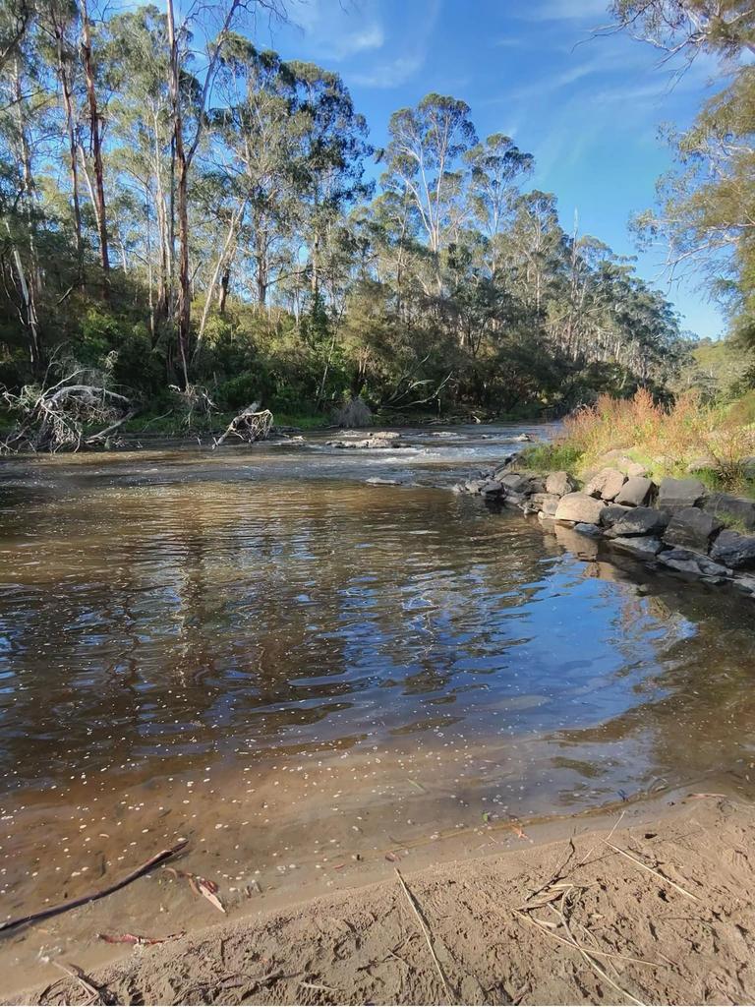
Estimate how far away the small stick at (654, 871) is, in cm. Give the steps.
Edges: (605, 841), (699, 900)
Real size ~ 43.0 cm
Size in pixels = sqrt((699 - 605)**2 + (900 - 841)**2) = 111 px
Focal length ~ 590 px
Depth = focal length * real size / size in pixels = 590 * 43.0 / 111 = 228.6 cm
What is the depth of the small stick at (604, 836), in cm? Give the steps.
Edges: (624, 809), (576, 867)
Real size ~ 31.9 cm
Size in pixels = sqrt((624 - 576)**2 + (867 - 809)**2) = 75 px
Depth = focal length * real size / size in pixels = 590 * 31.9 / 75 = 250.9 cm
